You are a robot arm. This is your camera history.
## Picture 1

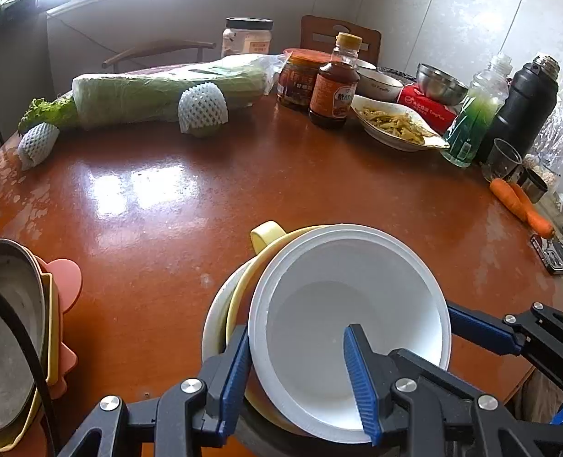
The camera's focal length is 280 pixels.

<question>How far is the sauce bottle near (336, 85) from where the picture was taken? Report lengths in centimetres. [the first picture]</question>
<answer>36</answer>
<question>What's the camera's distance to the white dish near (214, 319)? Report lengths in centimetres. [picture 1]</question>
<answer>14</answer>
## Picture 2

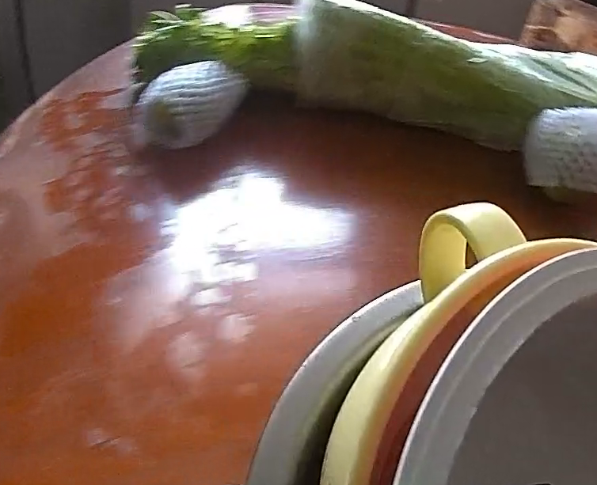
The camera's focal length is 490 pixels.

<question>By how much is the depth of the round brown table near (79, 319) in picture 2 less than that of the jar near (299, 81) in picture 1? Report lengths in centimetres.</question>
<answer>20</answer>
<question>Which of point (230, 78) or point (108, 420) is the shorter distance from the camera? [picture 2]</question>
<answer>point (108, 420)</answer>
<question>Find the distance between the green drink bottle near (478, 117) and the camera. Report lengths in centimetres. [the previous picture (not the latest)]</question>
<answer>35</answer>
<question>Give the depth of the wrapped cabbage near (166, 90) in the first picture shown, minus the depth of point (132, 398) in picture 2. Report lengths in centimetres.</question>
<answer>13</answer>
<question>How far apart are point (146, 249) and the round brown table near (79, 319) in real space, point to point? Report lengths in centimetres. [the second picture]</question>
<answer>5</answer>
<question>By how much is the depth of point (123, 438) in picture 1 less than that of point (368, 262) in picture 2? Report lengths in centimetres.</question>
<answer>19</answer>
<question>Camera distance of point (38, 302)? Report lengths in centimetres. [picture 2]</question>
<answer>21</answer>
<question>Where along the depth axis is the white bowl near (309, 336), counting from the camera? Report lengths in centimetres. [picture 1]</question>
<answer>14</answer>
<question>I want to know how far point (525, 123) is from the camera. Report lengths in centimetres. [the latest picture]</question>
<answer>30</answer>
